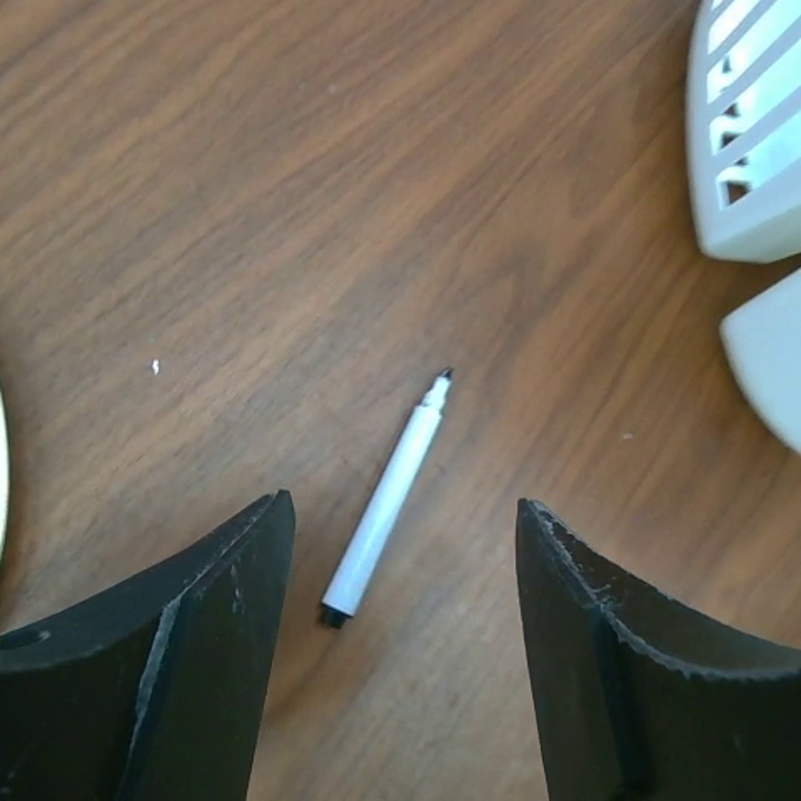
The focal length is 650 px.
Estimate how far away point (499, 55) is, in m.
0.241
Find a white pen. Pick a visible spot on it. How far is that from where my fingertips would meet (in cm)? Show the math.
Where the fingertips would meet: at (401, 513), depth ≈ 14.8 cm
White pen: at (357, 563), depth ≈ 18.7 cm
Forward = object depth - fingertip depth = 18.7 - 14.8 = 3.9 cm
Right of the fingertips ≈ -1.5 cm
Down from the fingertips ≈ 2.1 cm
Total distance = sqrt(forward^2 + right^2 + down^2) = sqrt(3.9^2 + (-1.5)^2 + 2.1^2) = 4.7 cm
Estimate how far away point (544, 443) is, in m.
0.219
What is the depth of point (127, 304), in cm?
18.4
